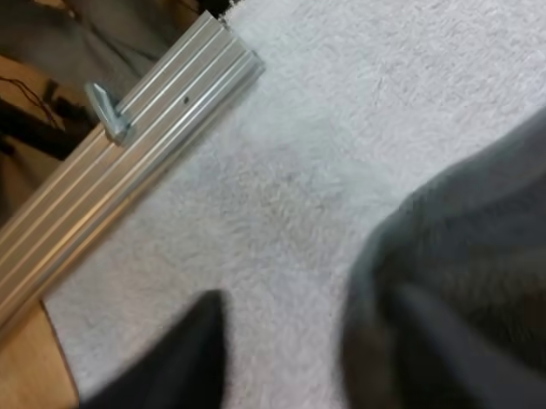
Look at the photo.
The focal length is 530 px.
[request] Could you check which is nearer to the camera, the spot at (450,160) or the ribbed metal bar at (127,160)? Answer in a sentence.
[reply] The spot at (450,160) is the nearer one.
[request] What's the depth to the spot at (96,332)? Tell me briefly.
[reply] Maybe 37.3 centimetres.
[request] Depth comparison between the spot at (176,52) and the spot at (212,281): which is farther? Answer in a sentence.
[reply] It's the spot at (176,52).
